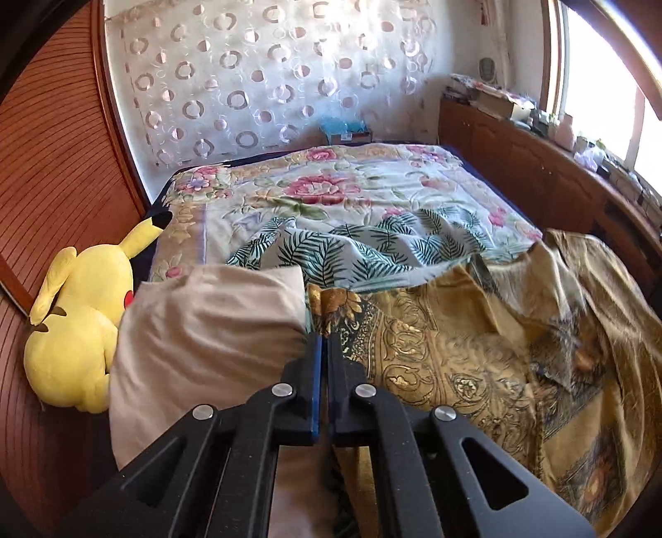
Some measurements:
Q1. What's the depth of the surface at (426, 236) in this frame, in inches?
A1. 24.2 inches

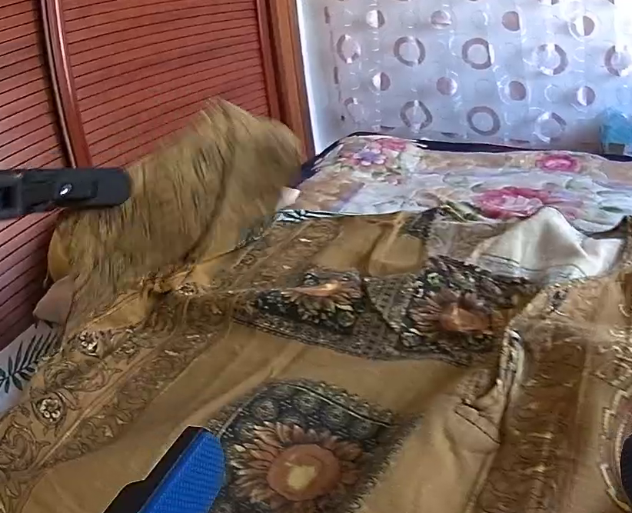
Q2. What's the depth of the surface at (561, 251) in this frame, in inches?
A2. 11.0 inches

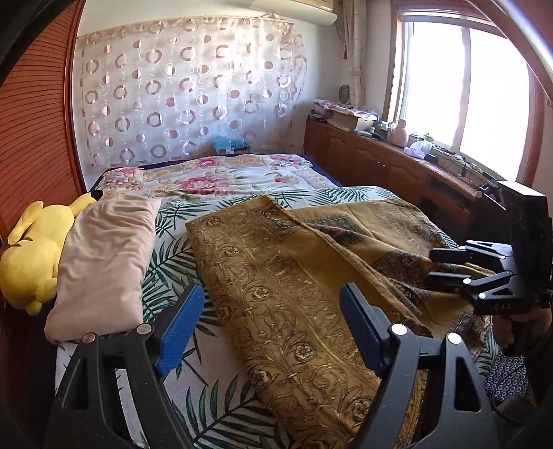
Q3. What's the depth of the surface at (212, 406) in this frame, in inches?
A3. 4.6 inches

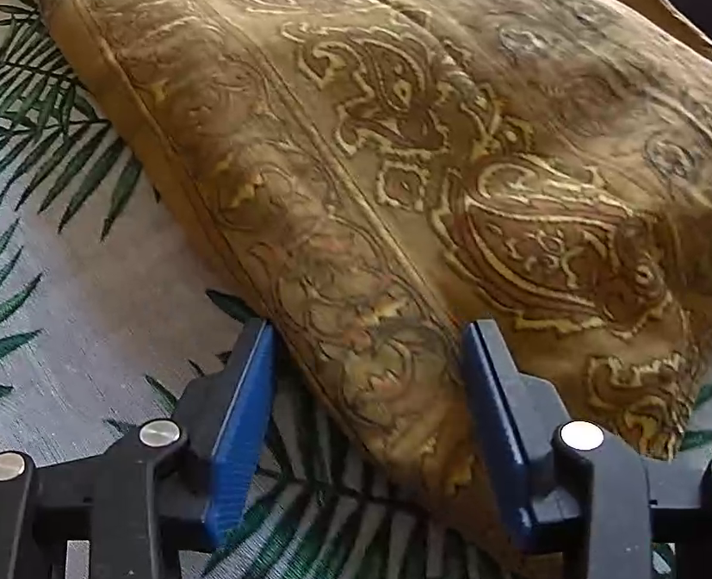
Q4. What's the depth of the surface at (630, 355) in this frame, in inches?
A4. 4.5 inches

